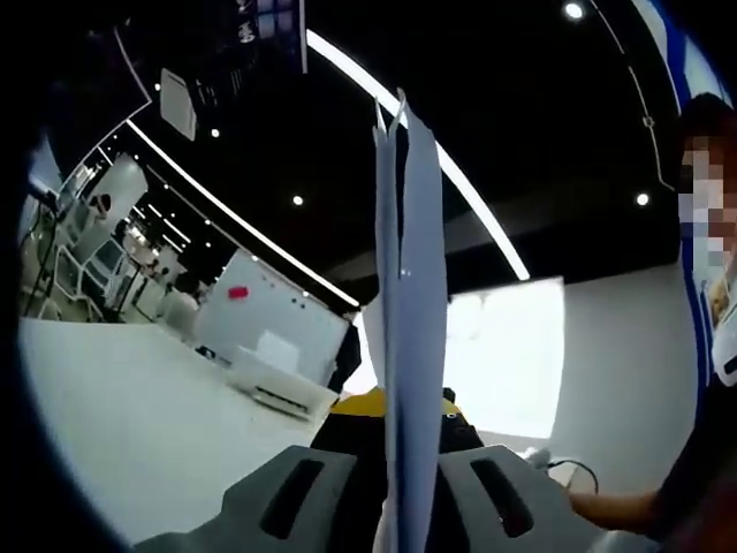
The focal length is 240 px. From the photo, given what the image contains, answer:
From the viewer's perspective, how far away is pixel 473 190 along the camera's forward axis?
182.9 cm

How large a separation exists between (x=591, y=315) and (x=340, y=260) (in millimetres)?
3745

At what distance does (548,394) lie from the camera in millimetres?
1839

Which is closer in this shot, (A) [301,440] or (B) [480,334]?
(A) [301,440]

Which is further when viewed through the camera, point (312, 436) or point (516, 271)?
point (516, 271)

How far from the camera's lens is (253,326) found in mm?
1193

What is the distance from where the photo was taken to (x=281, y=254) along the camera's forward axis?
13.680 feet

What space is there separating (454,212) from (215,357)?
247.8 cm

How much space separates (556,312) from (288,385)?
9.064 ft

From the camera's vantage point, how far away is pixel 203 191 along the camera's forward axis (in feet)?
10.32

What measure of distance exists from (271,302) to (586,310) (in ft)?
9.76

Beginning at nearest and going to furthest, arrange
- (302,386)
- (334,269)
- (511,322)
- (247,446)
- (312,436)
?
(247,446) → (312,436) → (302,386) → (511,322) → (334,269)

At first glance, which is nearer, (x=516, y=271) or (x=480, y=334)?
(x=516, y=271)

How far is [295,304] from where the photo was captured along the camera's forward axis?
1.40m

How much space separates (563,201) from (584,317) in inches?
50.24

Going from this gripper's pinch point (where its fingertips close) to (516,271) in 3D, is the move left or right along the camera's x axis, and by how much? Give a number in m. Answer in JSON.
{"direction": "right", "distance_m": 1.413}

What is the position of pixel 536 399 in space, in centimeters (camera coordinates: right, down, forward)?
(148.5, 123.8, 190.9)

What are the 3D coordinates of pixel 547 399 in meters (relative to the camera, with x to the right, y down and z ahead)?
(1.572, 1.215, 1.817)

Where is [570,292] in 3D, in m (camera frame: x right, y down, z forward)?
(2.148, 0.174, 2.298)

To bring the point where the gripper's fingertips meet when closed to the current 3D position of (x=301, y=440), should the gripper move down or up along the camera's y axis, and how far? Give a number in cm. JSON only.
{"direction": "down", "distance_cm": 36.3}

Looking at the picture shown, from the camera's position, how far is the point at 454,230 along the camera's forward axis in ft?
8.84

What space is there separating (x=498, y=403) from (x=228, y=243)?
5.67 meters

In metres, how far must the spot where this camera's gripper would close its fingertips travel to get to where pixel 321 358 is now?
1.47

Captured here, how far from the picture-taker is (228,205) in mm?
3528

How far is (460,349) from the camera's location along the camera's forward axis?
2970 millimetres

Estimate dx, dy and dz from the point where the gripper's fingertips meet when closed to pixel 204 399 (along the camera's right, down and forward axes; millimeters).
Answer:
(-419, 226, 251)

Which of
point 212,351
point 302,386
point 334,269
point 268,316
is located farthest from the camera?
point 334,269
